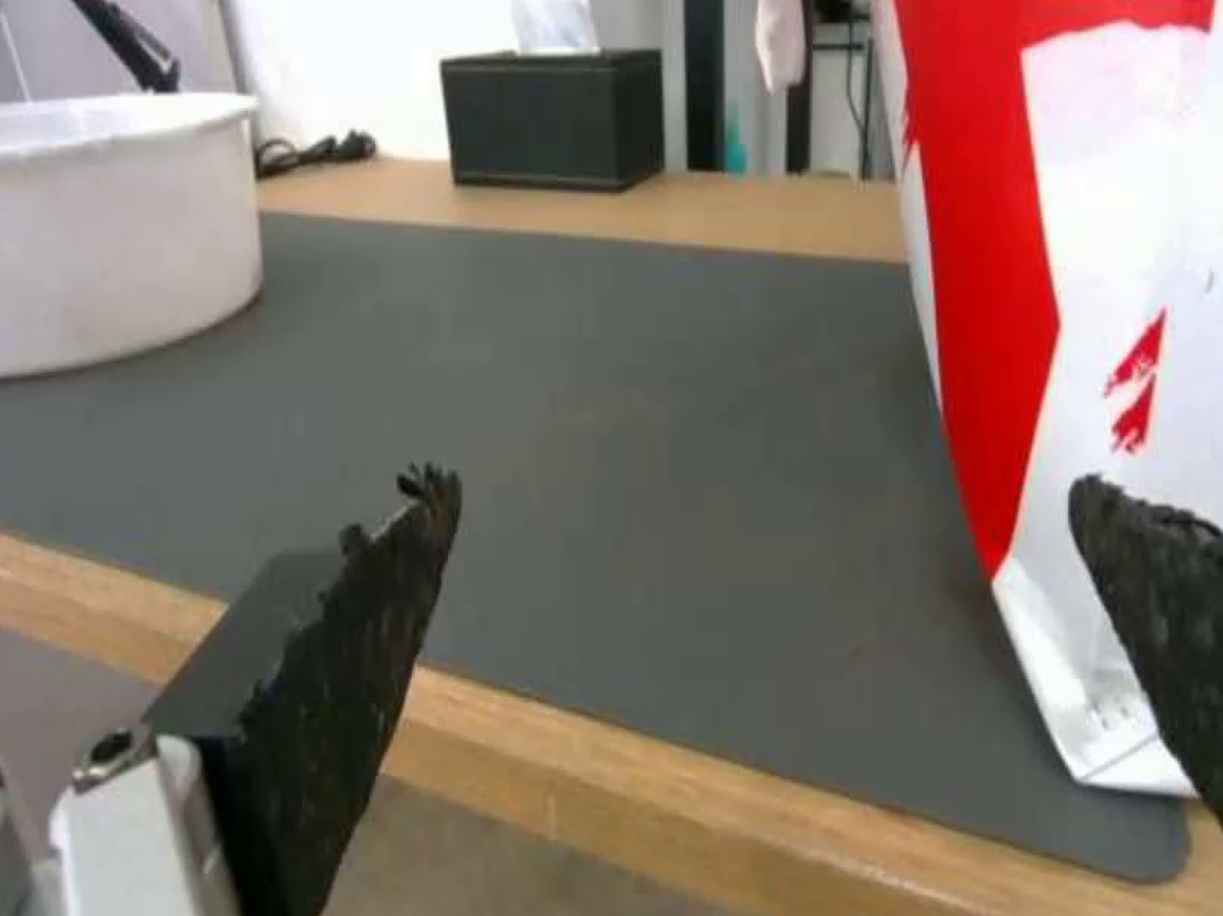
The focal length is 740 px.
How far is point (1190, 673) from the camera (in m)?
0.097
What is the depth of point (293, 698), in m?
0.080
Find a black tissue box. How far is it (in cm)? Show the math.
Position in the image: (559, 122)
Edge pixels: (447, 120), (661, 120)
Size in pixels = 661 - 447 = 214 px
Physical size ≈ 22.8 cm
Depth = focal length * physical size / size in pixels = 740 * 22.8 / 214 = 78.8 cm
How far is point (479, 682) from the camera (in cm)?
23.6
